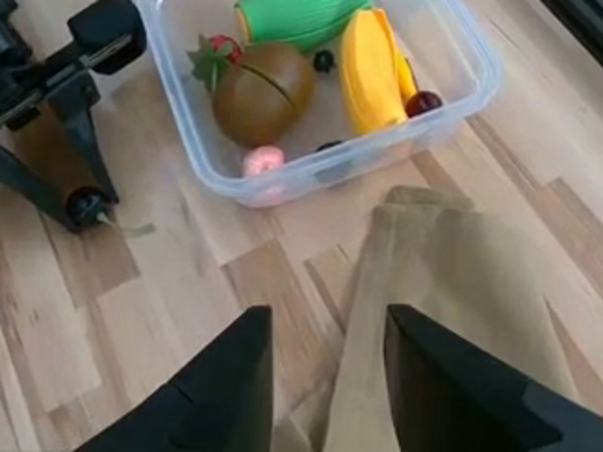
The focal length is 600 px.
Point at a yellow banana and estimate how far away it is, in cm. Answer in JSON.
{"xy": [375, 69], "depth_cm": 35.6}
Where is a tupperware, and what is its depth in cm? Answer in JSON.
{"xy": [312, 50], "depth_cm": 39.2}
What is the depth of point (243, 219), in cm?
36.8
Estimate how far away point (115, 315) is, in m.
0.352
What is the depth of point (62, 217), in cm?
36.1
